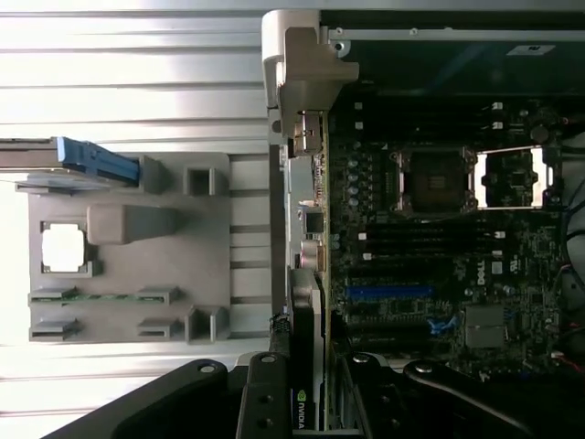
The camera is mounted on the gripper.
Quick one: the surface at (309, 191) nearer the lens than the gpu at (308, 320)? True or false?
False
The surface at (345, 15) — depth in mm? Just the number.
232
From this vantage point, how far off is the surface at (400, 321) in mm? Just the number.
392
